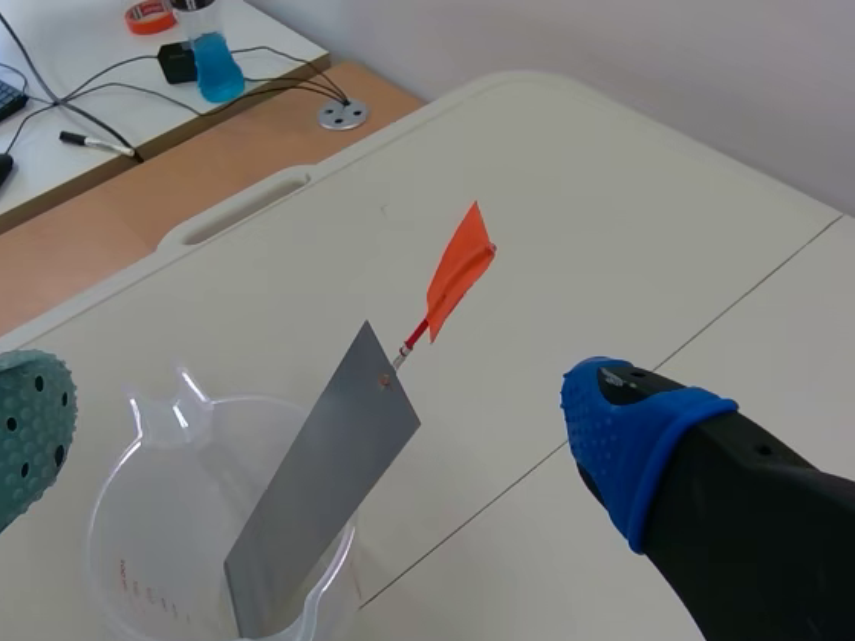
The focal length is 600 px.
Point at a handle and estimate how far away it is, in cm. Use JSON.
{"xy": [292, 179], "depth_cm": 45.5}
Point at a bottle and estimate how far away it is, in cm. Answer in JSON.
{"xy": [221, 83], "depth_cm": 89.6}
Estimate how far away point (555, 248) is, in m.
0.38
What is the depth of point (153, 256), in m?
0.41
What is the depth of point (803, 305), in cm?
33.2
